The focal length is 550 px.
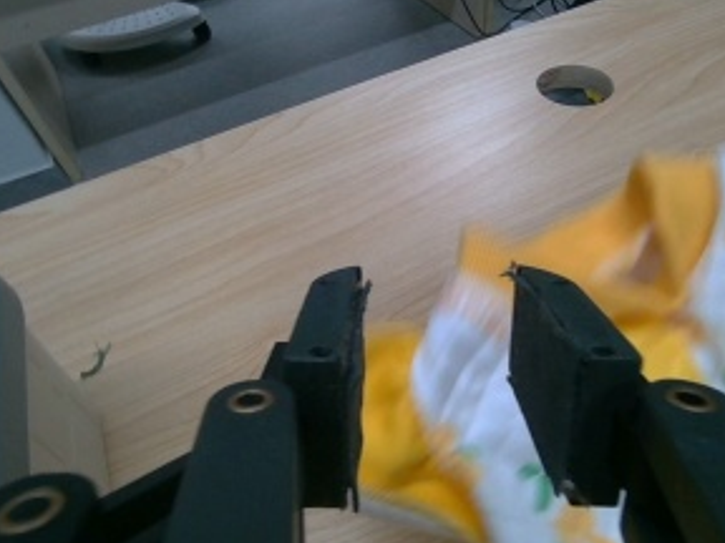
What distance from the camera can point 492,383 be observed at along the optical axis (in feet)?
0.685

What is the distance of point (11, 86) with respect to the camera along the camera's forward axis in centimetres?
112.1

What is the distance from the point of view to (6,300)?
17.3cm

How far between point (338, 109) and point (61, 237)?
18.7 cm

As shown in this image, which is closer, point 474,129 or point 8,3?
point 474,129

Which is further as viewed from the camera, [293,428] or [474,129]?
[474,129]

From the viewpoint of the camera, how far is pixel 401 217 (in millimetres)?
297

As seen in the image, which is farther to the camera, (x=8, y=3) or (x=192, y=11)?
(x=192, y=11)

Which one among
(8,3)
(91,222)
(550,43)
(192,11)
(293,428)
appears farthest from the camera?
(192,11)

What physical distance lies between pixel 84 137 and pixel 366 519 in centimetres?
144.7

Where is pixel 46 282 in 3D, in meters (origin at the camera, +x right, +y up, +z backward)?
(-0.168, -0.006, -0.296)

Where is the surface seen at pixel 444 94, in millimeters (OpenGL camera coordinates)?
(55, 119, -368)

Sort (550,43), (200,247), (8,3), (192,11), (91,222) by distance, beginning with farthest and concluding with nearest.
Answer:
(192,11)
(8,3)
(550,43)
(91,222)
(200,247)

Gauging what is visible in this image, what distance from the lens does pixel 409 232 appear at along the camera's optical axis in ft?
0.948

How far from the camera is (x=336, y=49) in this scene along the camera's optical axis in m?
1.536

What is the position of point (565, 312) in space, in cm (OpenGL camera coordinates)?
(3.2, -0.6, -8.4)

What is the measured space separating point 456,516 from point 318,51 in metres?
1.524

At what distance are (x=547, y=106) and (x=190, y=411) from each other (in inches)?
10.87

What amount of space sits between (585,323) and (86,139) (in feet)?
5.012

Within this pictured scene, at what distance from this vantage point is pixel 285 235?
0.980 feet

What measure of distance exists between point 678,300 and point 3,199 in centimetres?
138.4

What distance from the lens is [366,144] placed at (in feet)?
1.120

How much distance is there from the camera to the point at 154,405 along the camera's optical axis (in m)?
0.240
